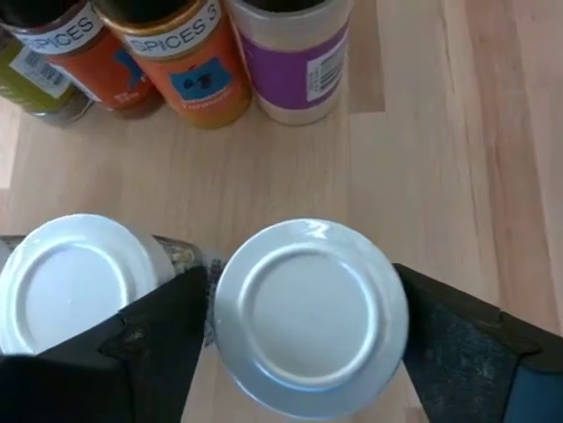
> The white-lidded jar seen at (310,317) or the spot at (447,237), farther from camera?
The spot at (447,237)
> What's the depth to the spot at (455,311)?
~7.5 cm
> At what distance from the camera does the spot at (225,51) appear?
~15.7 cm
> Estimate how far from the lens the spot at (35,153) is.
~21.8 cm
